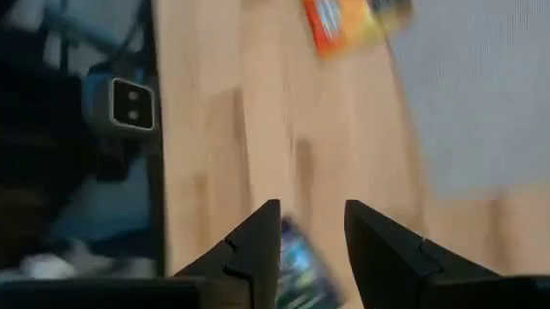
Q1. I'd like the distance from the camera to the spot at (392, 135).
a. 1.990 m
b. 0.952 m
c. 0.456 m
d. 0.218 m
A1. d

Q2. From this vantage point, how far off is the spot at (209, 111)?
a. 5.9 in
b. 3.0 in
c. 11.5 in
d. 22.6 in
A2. c

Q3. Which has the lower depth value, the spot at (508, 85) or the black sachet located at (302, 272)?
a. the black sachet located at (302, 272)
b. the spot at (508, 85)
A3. b

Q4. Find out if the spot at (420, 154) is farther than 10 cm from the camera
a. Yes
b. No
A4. a

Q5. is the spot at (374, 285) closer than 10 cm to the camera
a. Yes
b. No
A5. a

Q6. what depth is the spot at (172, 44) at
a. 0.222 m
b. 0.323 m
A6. b

